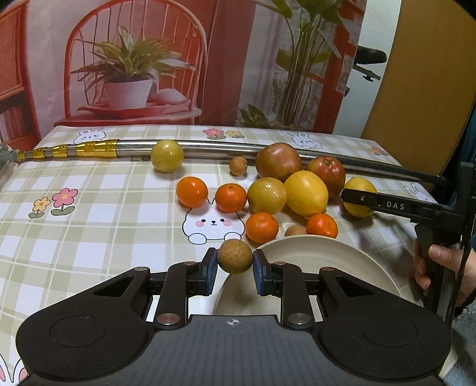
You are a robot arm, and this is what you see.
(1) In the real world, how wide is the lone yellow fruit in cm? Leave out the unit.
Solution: 4.4
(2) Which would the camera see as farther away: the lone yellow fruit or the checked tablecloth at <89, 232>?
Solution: lone yellow fruit
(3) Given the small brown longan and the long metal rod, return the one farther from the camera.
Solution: long metal rod
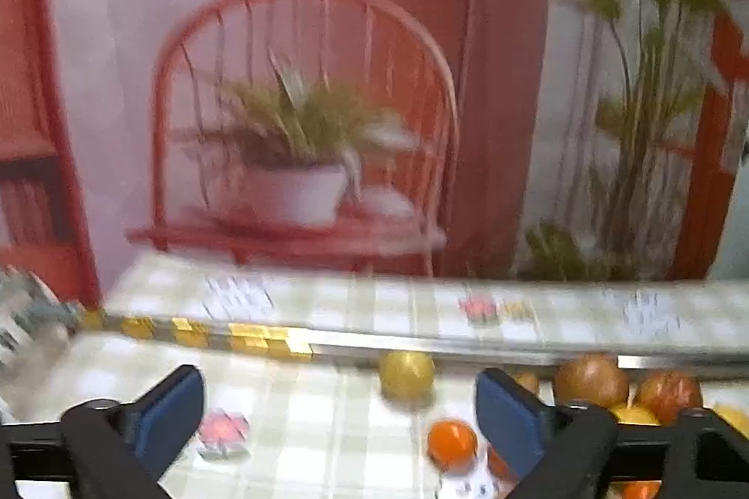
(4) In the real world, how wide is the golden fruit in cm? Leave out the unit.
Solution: 4.4
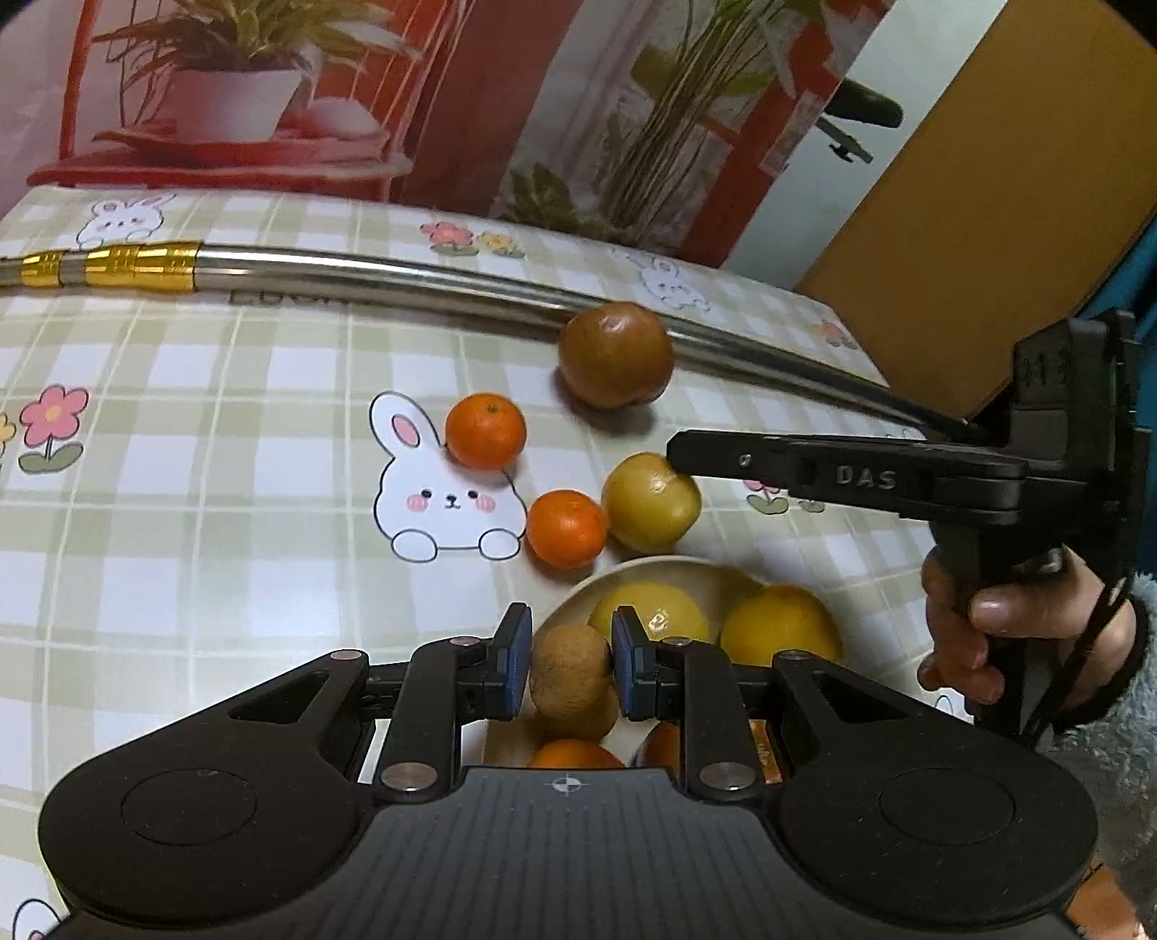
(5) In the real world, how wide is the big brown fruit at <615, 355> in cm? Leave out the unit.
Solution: 5.9
